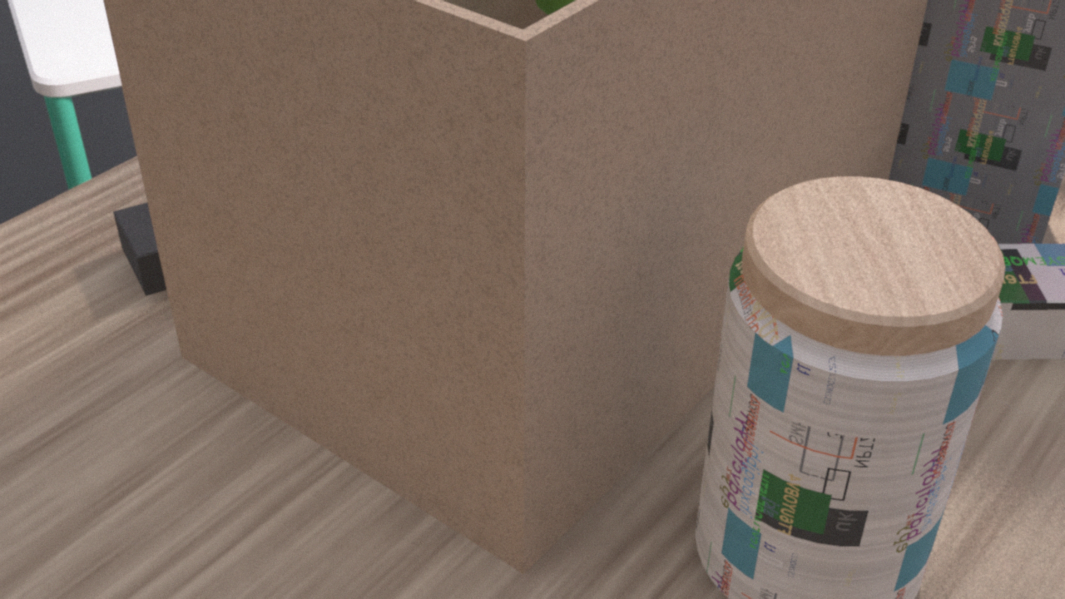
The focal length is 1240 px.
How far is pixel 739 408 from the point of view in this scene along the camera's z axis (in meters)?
0.404

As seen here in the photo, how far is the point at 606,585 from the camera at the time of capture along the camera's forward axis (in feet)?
1.520

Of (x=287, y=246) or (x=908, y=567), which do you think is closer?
(x=908, y=567)

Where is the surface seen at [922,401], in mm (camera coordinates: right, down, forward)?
(117, 31, 370)

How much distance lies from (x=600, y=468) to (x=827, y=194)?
0.482 ft

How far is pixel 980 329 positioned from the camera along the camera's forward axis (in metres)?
0.371

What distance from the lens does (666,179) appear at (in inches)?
16.99

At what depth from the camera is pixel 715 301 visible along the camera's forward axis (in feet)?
1.685

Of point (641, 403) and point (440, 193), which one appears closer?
point (440, 193)

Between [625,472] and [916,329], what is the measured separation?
180mm

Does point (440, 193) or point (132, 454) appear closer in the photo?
point (440, 193)

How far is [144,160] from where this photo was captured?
0.496m

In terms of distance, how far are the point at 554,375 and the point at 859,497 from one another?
107mm

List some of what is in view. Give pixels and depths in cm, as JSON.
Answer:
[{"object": "jar", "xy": [844, 389], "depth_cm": 36.9}]

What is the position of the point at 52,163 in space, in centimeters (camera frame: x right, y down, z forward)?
(-92.4, -26.2, 237.7)

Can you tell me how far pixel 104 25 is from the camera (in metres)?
1.815

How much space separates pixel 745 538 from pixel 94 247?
37.6 centimetres

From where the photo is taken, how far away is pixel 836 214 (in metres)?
0.397
